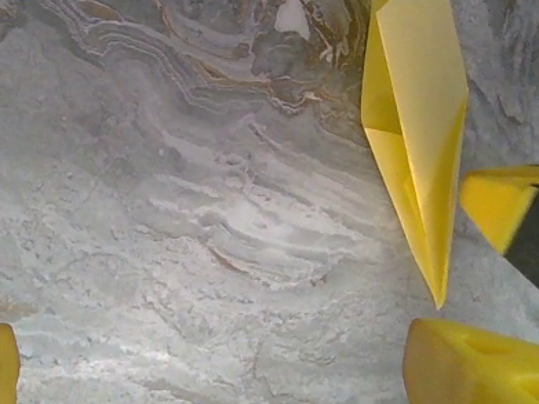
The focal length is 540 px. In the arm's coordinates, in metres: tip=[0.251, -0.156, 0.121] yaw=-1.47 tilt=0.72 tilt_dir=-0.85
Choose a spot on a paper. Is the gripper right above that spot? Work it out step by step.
Paper: pixel (412, 105)
Spot straight below the gripper: (20, 240)
Offset right in the picture ≈ 0.180 m
Offset up in the picture ≈ 0.046 m
Picture right, in the arm's axes = (cos(yaw), sin(yaw)) = (cos(-1.47), sin(-1.47)) = (0.101, -0.995)
Picture up, in the arm's axes = (-sin(yaw), cos(yaw)) = (0.995, 0.101)
Move = offset right × picture right + offset up × picture up = 0.180 × (0.101, -0.995) + 0.046 × (0.995, 0.101) = (0.064, -0.174) m
Target = tip + move = (0.251, -0.156) + (0.064, -0.174) = (0.315, -0.330) m
Length of the move = √(0.064² + (-0.174)²) = 0.185 m
Lined up (within 0.02 m)? 0.185 ≥ 0.02, so no
